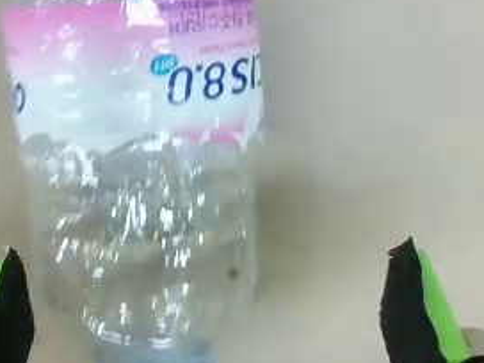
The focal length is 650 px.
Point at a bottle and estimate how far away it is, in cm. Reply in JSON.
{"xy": [132, 43], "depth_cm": 12.5}
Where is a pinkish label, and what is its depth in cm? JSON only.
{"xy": [112, 72], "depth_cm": 12.6}
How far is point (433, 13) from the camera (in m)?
0.180
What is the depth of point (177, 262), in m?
0.141
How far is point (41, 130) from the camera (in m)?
0.132
